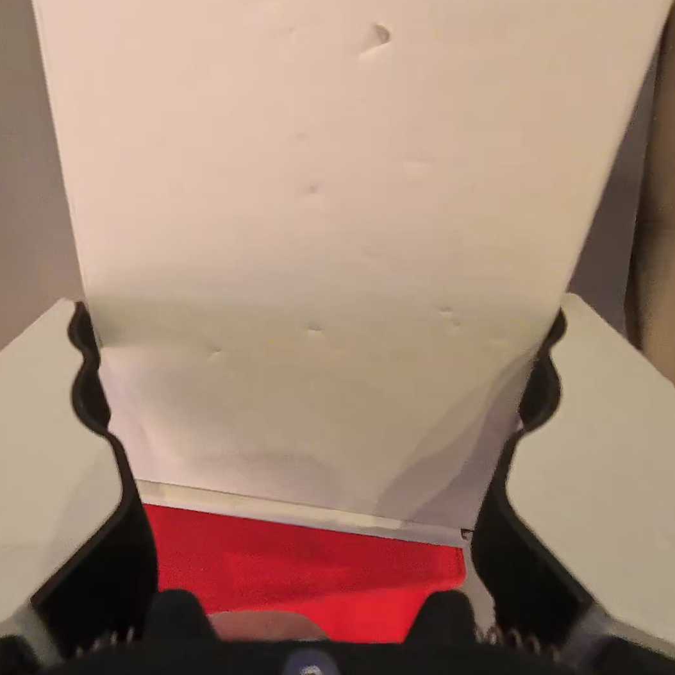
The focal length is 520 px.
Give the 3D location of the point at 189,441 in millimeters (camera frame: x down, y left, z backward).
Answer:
(27, 39, -135)

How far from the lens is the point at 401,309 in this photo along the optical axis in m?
0.110

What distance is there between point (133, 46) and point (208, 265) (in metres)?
0.042

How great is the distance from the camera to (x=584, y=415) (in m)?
0.087

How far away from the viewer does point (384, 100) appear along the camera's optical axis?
89 mm

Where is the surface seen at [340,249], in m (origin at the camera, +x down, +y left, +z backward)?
(-0.018, 0.000, -0.104)

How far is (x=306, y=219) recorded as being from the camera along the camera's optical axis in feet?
0.330

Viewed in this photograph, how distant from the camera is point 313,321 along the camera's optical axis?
4.45 inches

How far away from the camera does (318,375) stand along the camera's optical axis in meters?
0.121

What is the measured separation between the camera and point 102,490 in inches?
2.81

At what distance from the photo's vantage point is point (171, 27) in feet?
0.275

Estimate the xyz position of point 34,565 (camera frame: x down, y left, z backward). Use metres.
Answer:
(0.028, 0.037, -0.062)

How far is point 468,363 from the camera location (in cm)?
11.7
